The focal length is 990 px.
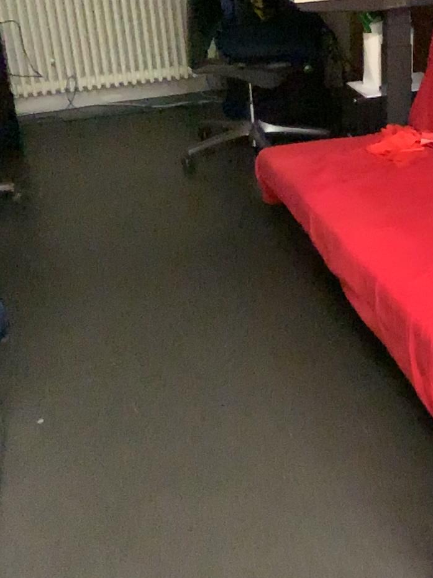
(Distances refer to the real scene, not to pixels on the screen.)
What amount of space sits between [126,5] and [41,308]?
2.35 m

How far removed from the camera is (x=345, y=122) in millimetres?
3814

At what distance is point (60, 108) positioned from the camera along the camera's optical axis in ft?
16.6

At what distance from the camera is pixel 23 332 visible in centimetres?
314

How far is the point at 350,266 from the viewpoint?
8.34ft

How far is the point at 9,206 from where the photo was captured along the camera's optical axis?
4125 millimetres

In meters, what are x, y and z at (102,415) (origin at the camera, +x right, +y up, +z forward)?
(-0.30, -0.33, 2.64)

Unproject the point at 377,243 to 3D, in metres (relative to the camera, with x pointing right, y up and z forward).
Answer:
(0.42, 0.12, 2.56)

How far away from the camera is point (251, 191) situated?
3903 millimetres

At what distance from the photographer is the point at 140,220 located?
3.87 meters

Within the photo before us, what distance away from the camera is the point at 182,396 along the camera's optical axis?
2691 mm

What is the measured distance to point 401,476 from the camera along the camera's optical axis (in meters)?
2.30

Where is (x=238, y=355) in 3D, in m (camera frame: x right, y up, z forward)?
(0.06, -0.19, 2.87)

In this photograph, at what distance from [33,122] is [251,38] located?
128 centimetres
